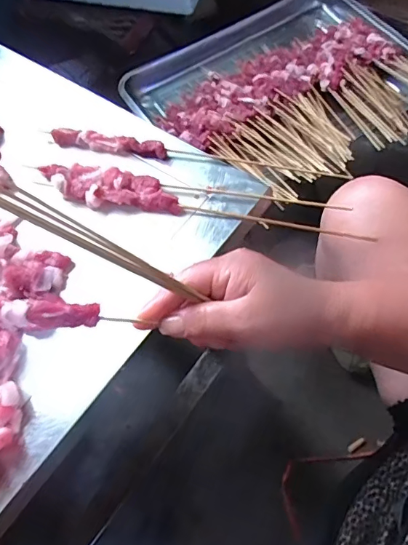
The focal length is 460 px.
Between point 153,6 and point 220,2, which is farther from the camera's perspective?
point 220,2

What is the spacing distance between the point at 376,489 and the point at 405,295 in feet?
0.504

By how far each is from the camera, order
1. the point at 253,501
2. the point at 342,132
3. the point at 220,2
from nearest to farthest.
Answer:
the point at 342,132, the point at 253,501, the point at 220,2

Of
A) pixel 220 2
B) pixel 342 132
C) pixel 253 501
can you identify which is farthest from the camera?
pixel 220 2

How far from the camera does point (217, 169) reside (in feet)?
1.301

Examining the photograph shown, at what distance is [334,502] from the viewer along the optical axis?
715 millimetres

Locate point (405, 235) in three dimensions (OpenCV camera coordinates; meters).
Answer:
(0.175, -0.032, 0.380)

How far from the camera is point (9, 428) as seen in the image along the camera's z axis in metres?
0.316

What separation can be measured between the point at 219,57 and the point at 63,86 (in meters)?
0.396

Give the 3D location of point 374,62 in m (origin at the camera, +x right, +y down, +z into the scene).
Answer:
(0.275, -0.337, 0.700)

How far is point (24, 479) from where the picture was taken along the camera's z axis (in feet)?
1.005

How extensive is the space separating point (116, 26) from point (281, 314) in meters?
0.751

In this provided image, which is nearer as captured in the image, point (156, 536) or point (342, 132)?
point (342, 132)

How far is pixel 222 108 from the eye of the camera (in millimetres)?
686

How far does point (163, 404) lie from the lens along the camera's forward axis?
805 mm

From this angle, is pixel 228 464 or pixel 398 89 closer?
pixel 398 89

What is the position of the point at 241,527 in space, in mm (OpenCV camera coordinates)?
(64, 409, 757)

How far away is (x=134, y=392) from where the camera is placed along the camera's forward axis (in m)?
0.801

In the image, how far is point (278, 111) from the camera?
664 millimetres

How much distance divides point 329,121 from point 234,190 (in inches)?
13.30

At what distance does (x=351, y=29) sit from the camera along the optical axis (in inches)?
28.56

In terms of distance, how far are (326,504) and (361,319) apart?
1.753 feet

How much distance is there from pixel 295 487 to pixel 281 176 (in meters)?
0.483
